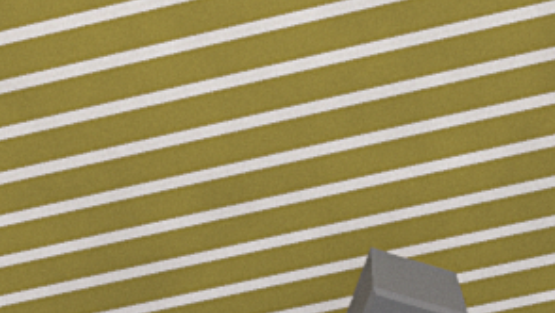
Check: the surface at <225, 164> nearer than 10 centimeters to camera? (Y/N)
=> N
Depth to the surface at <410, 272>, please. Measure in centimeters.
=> 18.8 centimeters
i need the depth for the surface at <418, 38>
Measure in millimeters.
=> 180 millimeters
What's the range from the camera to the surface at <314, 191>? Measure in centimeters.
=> 19.4 centimeters
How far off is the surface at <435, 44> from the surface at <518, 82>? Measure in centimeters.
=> 2.3 centimeters
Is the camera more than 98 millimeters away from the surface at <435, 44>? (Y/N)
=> Y
